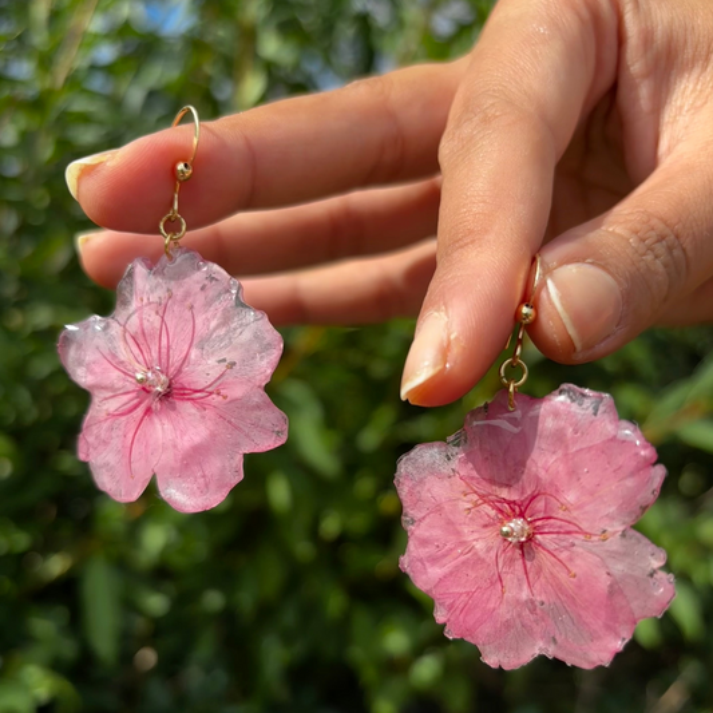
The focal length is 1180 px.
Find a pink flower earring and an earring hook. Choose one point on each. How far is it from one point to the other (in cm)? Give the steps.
Pink flower earring: pixel (537, 525), depth ~ 15.8 cm
Earring hook: pixel (523, 321), depth ~ 16.1 cm
Offset across the image ~ 2.7 cm
Depth offset = 16.1 - 15.8 = 0.3 cm
Distance = sqrt(offset across the image**2 + depth offset**2) = sqrt(2.7**2 + 0.3**2) = 2.7 cm
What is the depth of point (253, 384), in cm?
16.3
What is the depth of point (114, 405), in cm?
17.1
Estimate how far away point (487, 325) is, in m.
0.156
